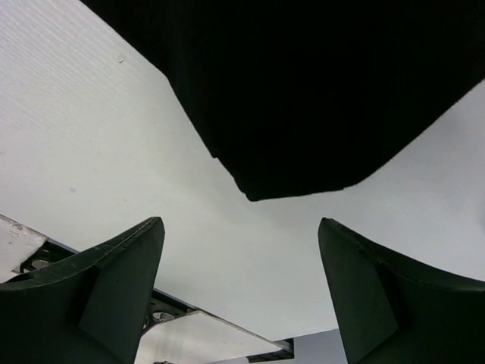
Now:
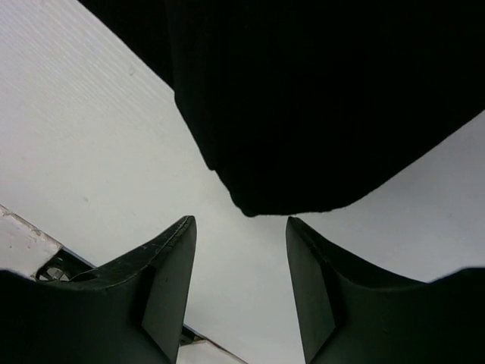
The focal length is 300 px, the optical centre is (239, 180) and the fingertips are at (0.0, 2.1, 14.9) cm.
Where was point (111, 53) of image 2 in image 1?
[99, 41]
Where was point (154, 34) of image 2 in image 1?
[147, 21]
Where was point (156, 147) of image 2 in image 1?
[149, 133]
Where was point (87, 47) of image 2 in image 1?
[71, 35]
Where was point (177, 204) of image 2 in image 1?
[173, 187]
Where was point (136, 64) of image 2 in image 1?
[125, 51]
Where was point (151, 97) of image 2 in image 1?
[141, 84]
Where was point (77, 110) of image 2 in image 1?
[61, 100]
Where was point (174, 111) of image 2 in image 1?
[168, 97]
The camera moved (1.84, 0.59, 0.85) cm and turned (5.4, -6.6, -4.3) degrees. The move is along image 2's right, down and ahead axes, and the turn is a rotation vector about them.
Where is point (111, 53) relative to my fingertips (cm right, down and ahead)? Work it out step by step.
Match in image 1: (99, 41)
Lens distortion: small
With the camera's turn undone = (99, 41) rotated by (-5.4, 6.6, 4.3) degrees = (152, 71)
Shift in x = 152 − 111 = 41 px
Pixels from centre = 152 − 239 = -87 px
Depth = (focal length × move right − pixels from centre × move ahead) / shift = (300 × 1.84 − (-87) × 0.85) / 41 = (552 − (-73.95)) / 41 = 625.95 / 41 = 15.3 cm
Right of the camera = (x − centre x) × depth / focal length = (111 − 239) × 15.3 / 300 = -6.5 cm
Down from the camera = (y − centre y) × depth / focal length = (53 − 180) × 15.3 / 300 = -6.5 cm
Offset = (right, down, depth) − fingertips = (-6.5, -6.5, 15.3) − (0.0, 2.1, 14.9) = (-6.5, -8.6, 0.4) cm
Is that point where the fingertips would close? no
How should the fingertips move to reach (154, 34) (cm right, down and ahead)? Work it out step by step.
Match in image 1: (147, 21)
Lens distortion: small
With the camera's turn undone = (147, 21) rotated by (-5.4, 6.6, 4.3) degrees = (197, 54)
Shift in x = 197 − 154 = 43 px
Pixels from centre = 197 − 239 = -42 px
Depth = (focal length × move right − pixels from centre × move ahead) / shift = (300 × 1.84 − (-42) × 0.85) / 43 = (552 − (-35.7)) / 43 = 587.7 / 43 = 13.7 cm
Right of the camera = (x − centre x) × depth / focal length = (154 − 239) × 13.7 / 300 = -3.9 cm
Down from the camera = (y − centre y) × depth / focal length = (34 − 180) × 13.7 / 300 = -6.7 cm
Offset = (right, down, depth) − fingertips = (-3.9, -6.7, 13.7) − (0.0, 2.1, 14.9) = (-3.9, -8.8, -1.2) cm
Is that point where the fingertips would close? no
